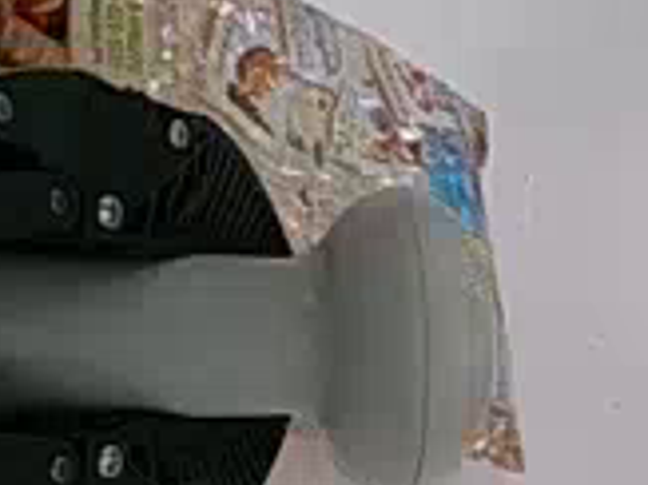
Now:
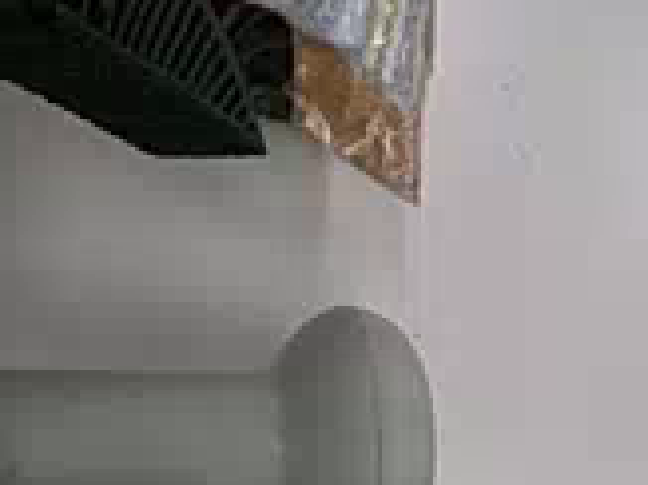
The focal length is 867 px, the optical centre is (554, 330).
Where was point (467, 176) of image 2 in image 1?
[546, 424]
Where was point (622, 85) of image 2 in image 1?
out of view
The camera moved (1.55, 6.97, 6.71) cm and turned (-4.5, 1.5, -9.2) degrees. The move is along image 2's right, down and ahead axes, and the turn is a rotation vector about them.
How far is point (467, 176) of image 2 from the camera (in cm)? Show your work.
Match in image 1: (546, 424)
Lens distortion: small
Without the rotation = (546, 424) rotated by (4.5, -1.5, 9.2) degrees = (514, 352)
Shift in y = 352 - 176 = 176 px
Pixels from centre = 352 - 330 = 22 px
Depth = (focal length * move down - pixels from centre * move ahead) / shift = (867 * 6.97 - 22 * 6.71) / 176 = (6042.99 - 147.62) / 176 = 5895.37 / 176 = 33.5 cm
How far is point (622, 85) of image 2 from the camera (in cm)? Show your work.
Match in image 1: out of view, so can't triangulate
Estimated depth ~ 43.2 cm
